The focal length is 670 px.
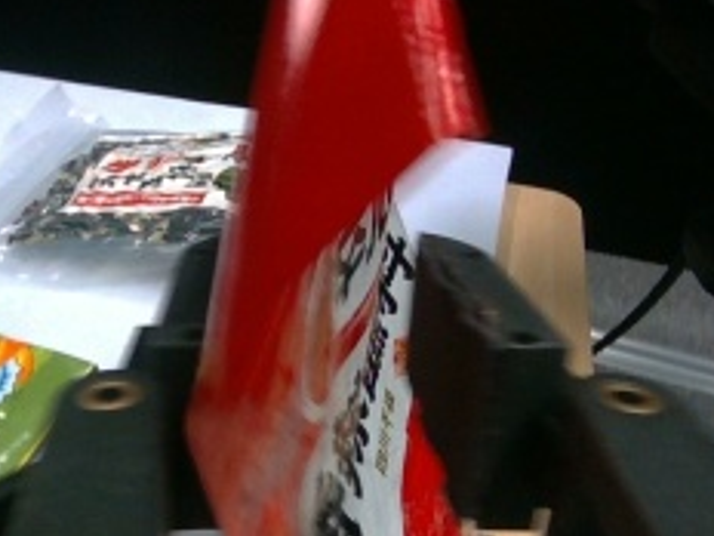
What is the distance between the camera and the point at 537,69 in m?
1.139

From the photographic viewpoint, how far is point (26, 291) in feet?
1.063

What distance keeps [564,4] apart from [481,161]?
70.4 cm

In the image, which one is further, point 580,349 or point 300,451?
point 580,349

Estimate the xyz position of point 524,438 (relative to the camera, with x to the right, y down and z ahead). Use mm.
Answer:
(20, 21, 84)

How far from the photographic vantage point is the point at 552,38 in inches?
43.62

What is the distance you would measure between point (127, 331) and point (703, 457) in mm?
279

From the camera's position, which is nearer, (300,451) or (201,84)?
(300,451)

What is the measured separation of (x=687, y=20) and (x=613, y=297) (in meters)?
1.082

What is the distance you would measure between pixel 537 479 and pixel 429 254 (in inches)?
1.43

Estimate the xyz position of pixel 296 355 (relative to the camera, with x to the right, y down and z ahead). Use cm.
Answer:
(-0.8, 1.1, 8.1)

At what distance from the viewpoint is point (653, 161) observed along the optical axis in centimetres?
120.0

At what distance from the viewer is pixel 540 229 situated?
46.9 centimetres

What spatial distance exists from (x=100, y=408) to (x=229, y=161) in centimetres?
33.1

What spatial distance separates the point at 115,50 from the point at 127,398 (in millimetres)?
1139

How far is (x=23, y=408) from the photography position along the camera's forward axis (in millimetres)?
242

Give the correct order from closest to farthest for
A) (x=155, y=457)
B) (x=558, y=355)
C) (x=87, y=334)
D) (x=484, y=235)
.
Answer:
(x=155, y=457) → (x=558, y=355) → (x=87, y=334) → (x=484, y=235)

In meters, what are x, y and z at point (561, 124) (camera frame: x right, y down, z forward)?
(0.341, -0.244, 1.191)

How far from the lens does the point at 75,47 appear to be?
3.589ft

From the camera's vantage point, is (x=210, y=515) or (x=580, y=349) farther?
(x=580, y=349)

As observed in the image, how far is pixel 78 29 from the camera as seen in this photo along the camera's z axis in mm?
1075

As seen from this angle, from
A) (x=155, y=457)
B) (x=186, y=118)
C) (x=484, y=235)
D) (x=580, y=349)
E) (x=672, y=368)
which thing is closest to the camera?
(x=155, y=457)

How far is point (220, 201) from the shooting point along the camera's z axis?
0.350 m
